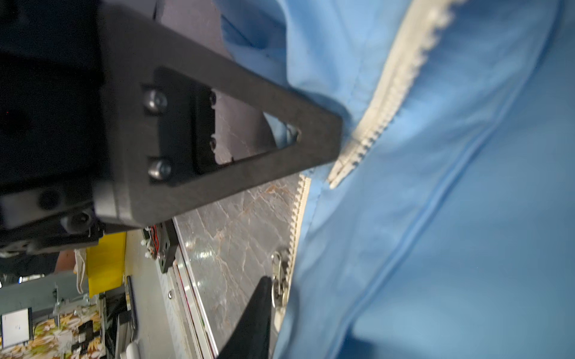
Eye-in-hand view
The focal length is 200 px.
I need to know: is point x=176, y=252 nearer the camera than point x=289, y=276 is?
No
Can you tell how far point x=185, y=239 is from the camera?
Approx. 236mm
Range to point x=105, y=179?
Approx. 67mm
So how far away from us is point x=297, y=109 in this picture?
Approx. 68mm
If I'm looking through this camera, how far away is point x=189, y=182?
Approx. 72mm
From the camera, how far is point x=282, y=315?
Approx. 114mm
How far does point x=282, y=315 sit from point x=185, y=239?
Approx. 170mm
